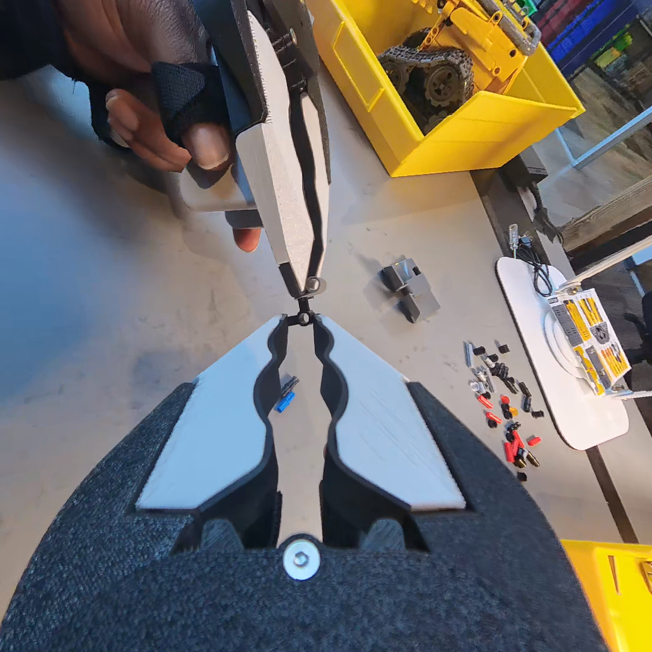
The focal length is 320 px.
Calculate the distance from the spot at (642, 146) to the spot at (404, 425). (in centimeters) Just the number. 675.2
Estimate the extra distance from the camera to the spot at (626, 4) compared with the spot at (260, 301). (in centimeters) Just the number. 327.9
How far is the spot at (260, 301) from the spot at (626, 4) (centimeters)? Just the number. 526.8
